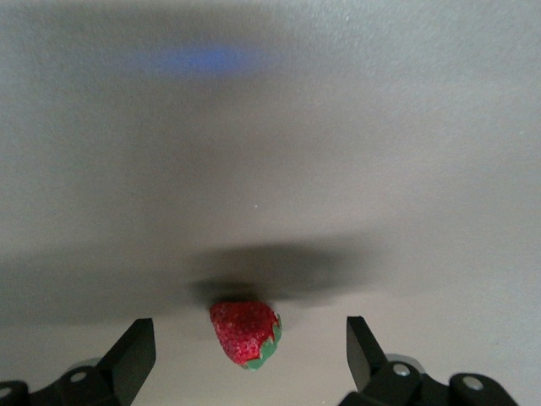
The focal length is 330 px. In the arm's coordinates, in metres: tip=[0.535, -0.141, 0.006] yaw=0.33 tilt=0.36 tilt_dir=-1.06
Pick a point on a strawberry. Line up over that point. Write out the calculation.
Strawberry: pixel (247, 326)
Where the gripper would land: (251, 323)
Offset right in the picture ≈ -0.002 m
Offset up in the picture ≈ 0.004 m
Picture right, in the arm's axes = (cos(yaw), sin(yaw)) = (cos(0.33), sin(0.33)) = (0.946, 0.324)
Picture up, in the arm's axes = (-sin(yaw), cos(yaw)) = (-0.324, 0.946)
Move = offset right × picture right + offset up × picture up = -0.002 × (0.946, 0.324) + 0.004 × (-0.324, 0.946) = (-0.003, 0.003) m
Goal = tip + move = (0.535, -0.141) + (-0.003, 0.003) = (0.532, -0.138) m
Distance to move = √((-0.003)² + 0.003²) = 0.004 m
Lined up before the move (within 0.02 m)? 0.004 < 0.02, so yes
